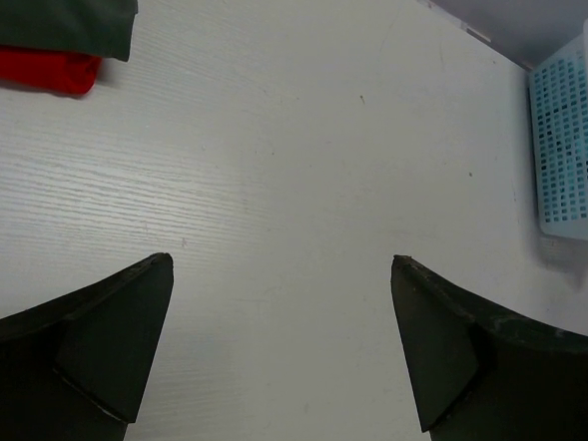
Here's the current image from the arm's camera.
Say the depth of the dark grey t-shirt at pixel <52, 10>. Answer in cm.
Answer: 23.2 cm
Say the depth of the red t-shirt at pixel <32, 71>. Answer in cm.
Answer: 25.9 cm
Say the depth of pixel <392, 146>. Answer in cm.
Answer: 46.1 cm
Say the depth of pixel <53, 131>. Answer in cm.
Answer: 27.8 cm
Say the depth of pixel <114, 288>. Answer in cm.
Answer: 10.5 cm
